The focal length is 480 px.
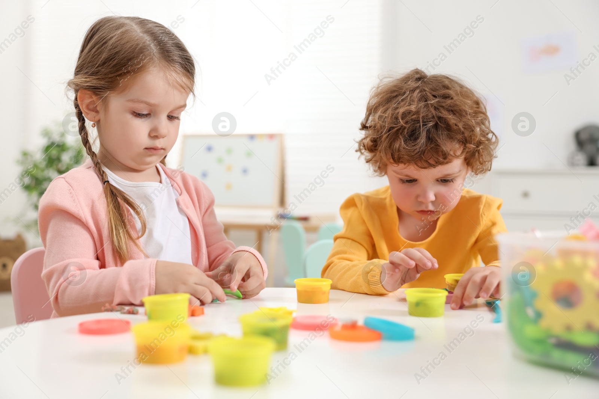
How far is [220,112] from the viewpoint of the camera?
3.86 meters

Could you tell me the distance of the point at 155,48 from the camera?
41.9 inches

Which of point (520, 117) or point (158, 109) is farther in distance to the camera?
point (520, 117)

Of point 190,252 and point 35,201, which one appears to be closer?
point 190,252

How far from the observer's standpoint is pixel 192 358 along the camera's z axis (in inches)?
20.9

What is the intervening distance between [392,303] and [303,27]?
3244mm

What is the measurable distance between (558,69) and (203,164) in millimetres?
2577

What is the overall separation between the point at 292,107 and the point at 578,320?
3452 mm

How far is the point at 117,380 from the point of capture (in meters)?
0.47

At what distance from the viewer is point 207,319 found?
2.34ft

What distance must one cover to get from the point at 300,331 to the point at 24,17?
15.3 ft

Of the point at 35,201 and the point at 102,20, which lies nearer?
the point at 102,20

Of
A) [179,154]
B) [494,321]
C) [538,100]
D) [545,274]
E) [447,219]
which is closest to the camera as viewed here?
[545,274]

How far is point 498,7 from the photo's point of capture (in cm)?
329

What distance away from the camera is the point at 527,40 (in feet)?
10.6

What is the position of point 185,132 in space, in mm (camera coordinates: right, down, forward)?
(-921, -545, 3904)

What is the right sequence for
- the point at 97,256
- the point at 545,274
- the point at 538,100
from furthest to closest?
the point at 538,100 → the point at 97,256 → the point at 545,274

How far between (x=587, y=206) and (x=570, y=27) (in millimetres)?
1289

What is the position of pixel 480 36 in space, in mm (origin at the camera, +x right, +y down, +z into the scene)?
(1251, -1126, 3332)

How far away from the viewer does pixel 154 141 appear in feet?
3.38

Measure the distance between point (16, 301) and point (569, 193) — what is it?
274 centimetres

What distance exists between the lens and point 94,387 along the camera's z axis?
453 mm

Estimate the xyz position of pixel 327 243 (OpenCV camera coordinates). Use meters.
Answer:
(0.09, 0.14, 1.51)
